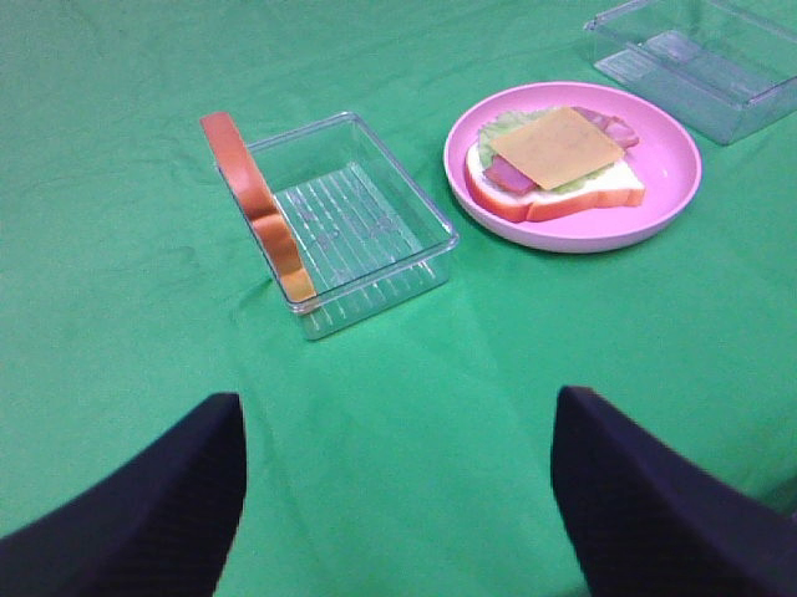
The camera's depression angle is 51 degrees.
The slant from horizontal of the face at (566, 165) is 8 degrees.
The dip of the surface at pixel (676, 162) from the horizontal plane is 47 degrees.
